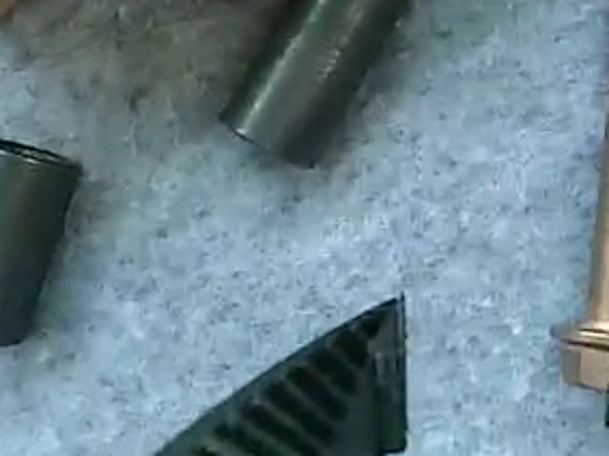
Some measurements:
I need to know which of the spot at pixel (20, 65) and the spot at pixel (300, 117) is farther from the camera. The spot at pixel (20, 65)
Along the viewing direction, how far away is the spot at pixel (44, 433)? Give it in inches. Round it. 7 inches
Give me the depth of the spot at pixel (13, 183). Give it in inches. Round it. 7 inches
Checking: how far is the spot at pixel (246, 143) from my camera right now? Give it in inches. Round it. 7 inches
